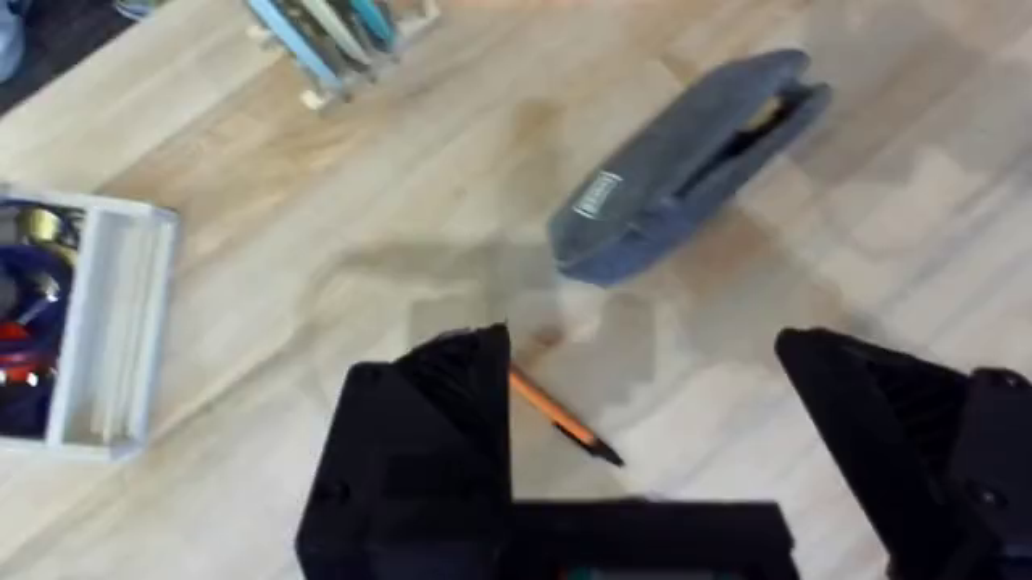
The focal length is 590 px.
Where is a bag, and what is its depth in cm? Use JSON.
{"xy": [694, 161], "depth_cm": 39.2}
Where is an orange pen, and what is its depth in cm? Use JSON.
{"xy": [563, 422], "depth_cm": 46.4}
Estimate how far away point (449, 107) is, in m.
0.475
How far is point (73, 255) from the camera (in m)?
0.424
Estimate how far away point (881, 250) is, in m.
0.498
